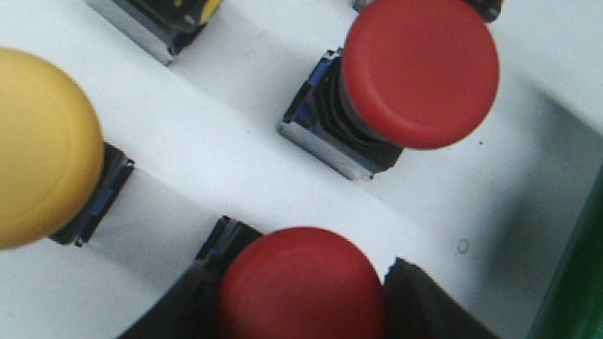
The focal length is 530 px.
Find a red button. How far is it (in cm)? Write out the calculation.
Position in the image: (418, 62)
Endpoints: (342, 67), (498, 67)
Span in pixels = 498 - 342 = 156 px
Real span ≈ 3.7 cm
Distance from the camera = focal length × real span / span in pixels = 530 × 3.7 / 156 = 12.6 cm
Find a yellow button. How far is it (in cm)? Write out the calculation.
Position in the image: (31, 147)
Endpoints: (31, 55), (31, 240)
Span in pixels = 240 - 55 = 185 px
Real span ≈ 3.5 cm
Distance from the camera = focal length × real span / span in pixels = 530 × 3.5 / 185 = 10.0 cm
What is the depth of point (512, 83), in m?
0.216
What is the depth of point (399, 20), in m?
0.120
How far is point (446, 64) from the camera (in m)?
0.122
